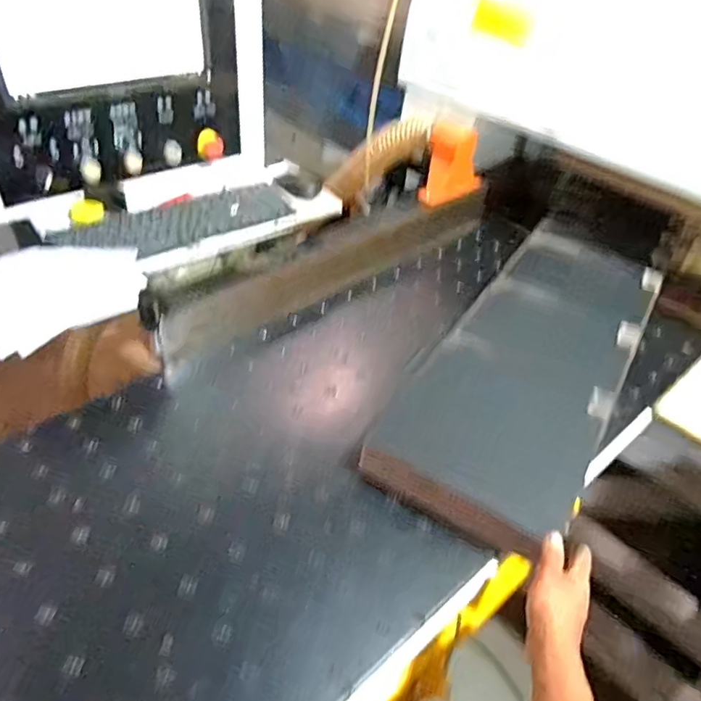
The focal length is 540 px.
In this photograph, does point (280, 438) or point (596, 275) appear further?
point (596, 275)

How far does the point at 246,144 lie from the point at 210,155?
85mm

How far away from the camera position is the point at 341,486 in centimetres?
76.2

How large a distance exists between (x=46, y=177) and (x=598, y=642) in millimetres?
1790

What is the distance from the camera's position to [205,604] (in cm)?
62.6

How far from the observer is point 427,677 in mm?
724

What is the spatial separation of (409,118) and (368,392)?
0.747 meters

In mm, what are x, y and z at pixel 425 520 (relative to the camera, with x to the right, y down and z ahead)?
(104, 239, 734)

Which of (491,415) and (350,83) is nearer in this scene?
(491,415)

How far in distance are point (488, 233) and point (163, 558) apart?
1032 millimetres

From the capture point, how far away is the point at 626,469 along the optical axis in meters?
1.926

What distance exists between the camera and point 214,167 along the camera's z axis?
1.119 metres

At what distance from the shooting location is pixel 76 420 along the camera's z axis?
820mm

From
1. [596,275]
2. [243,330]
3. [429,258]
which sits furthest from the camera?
[429,258]

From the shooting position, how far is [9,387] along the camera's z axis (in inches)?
79.77

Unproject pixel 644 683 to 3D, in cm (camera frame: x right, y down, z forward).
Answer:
(78.7, 89.9, 141.0)

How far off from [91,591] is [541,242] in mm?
1072

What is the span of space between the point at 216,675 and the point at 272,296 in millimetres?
666

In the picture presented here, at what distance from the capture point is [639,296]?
1080mm

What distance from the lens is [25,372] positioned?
201.6 cm

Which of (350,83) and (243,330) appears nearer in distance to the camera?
(243,330)

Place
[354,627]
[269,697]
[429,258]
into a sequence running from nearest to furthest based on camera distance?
[269,697]
[354,627]
[429,258]

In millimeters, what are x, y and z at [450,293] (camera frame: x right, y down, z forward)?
(206, -114, 1148)
